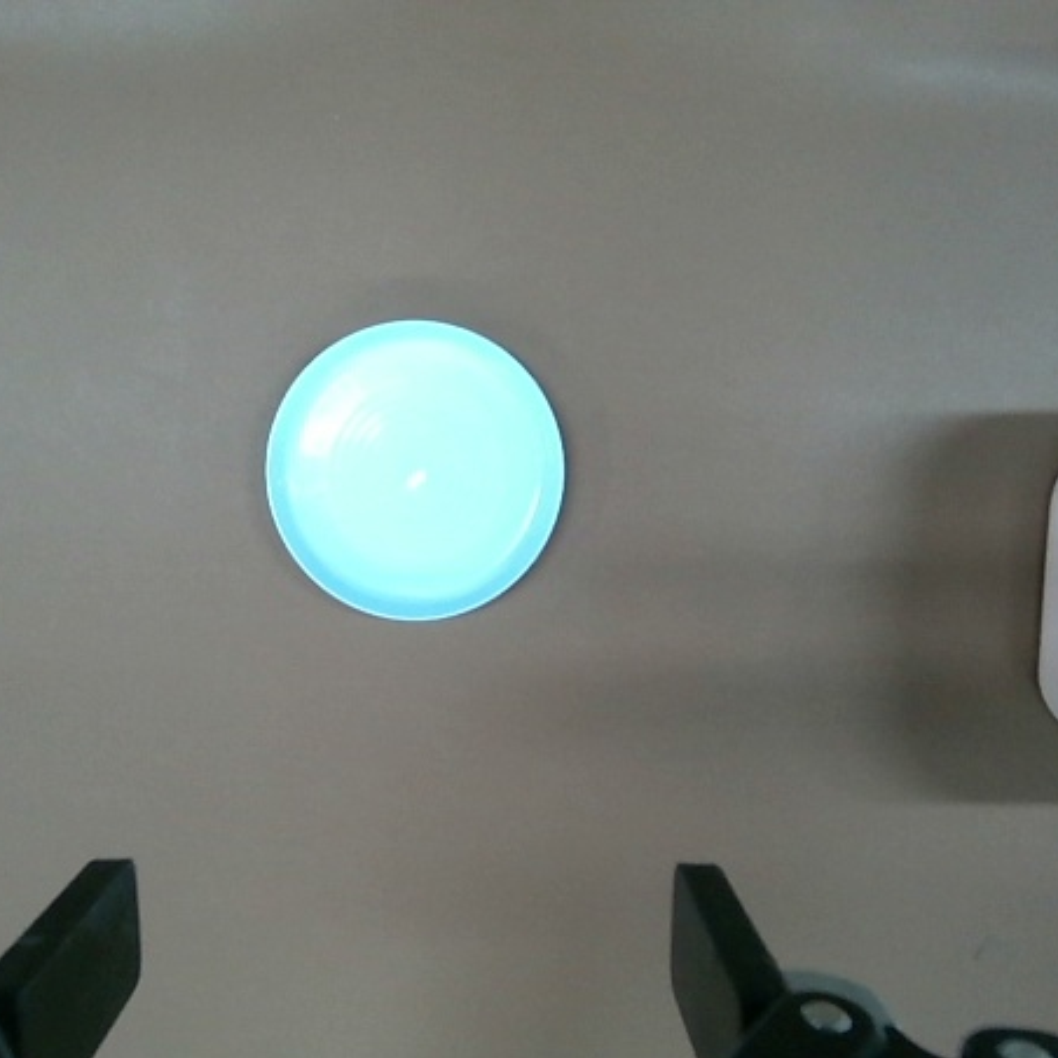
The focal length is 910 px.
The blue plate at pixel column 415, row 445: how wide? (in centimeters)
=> ~18.6 cm
